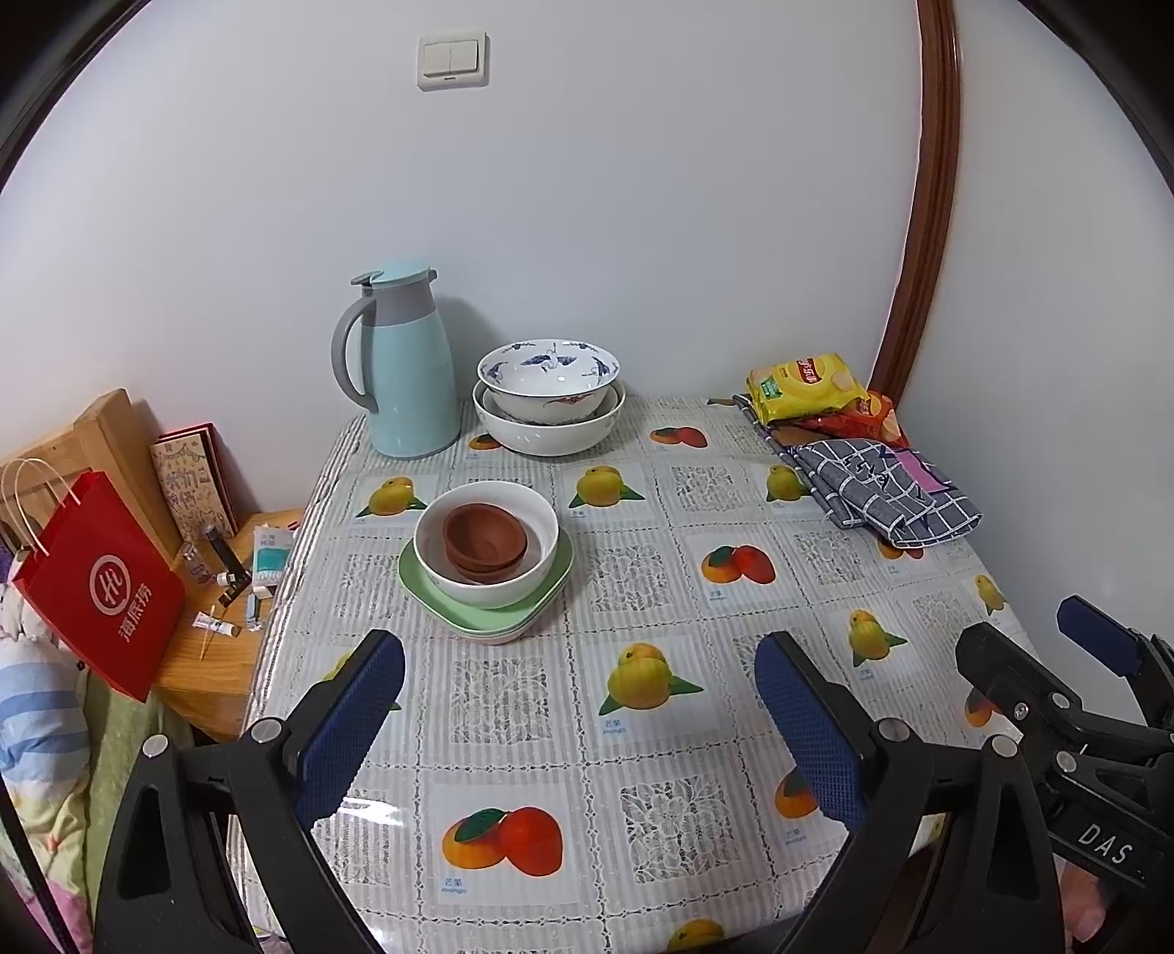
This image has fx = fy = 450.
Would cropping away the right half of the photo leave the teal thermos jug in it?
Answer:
yes
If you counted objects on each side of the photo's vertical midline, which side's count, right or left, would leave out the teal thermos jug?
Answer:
right
